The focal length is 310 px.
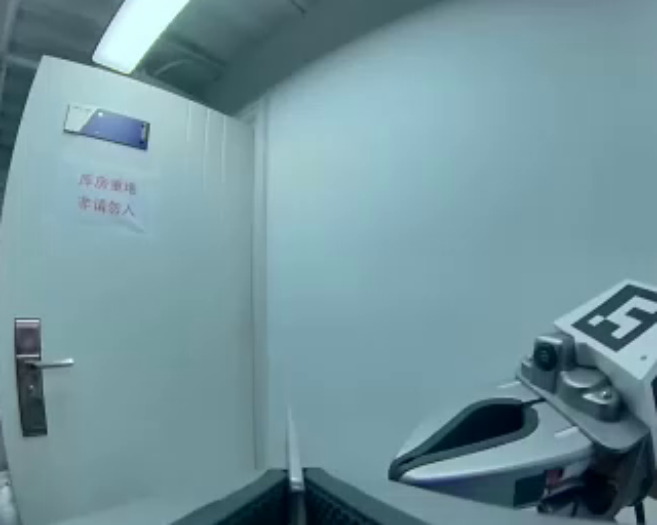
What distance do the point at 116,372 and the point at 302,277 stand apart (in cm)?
74.2

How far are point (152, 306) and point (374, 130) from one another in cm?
99.5

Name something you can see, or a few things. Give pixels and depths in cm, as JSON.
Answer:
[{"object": "white door", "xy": [128, 333], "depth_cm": 87.8}, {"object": "paper sign", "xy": [109, 193], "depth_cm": 90.6}, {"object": "key", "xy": [294, 491], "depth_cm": 8.3}]

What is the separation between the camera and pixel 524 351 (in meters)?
0.75

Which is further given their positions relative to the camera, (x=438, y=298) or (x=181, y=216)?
(x=181, y=216)

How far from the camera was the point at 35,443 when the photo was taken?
570 millimetres

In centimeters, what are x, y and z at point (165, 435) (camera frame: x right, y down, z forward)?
(-57.7, 60.3, 89.0)

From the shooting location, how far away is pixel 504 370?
2.522 ft

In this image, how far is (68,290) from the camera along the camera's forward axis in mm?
758

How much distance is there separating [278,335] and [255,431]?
458mm

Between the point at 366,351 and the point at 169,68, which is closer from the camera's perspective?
the point at 366,351

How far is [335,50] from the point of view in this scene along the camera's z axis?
125.1 centimetres

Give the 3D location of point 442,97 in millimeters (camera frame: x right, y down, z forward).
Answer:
(377, -551, 983)

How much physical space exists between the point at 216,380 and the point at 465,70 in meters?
1.42

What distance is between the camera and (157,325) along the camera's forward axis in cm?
96.1

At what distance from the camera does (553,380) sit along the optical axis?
0.15 metres

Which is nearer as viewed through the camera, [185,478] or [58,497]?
[58,497]

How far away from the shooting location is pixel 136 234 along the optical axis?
96.1cm
